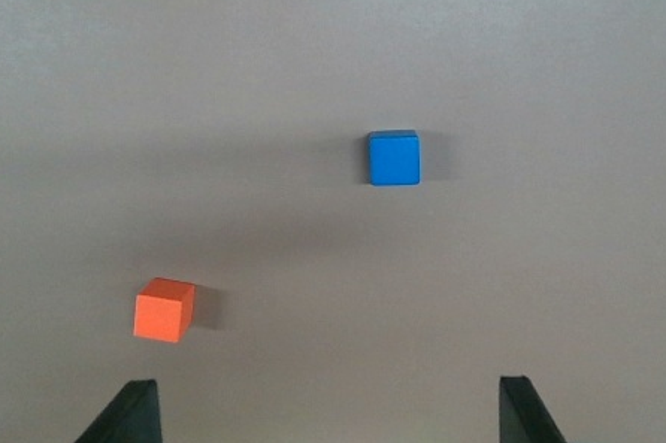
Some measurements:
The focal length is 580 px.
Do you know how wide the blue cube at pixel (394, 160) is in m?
0.049 m
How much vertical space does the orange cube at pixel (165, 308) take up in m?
0.051 m
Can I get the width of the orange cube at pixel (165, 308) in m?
0.058 m
